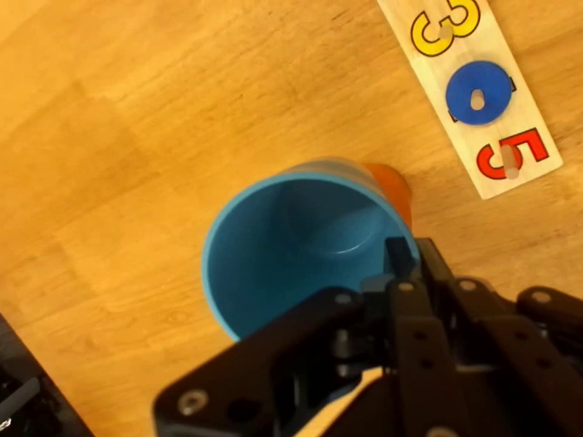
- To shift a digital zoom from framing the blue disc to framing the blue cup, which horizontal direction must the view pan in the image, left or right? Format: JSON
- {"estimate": "left"}
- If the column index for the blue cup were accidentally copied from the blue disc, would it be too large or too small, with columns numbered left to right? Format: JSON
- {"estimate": "too large"}
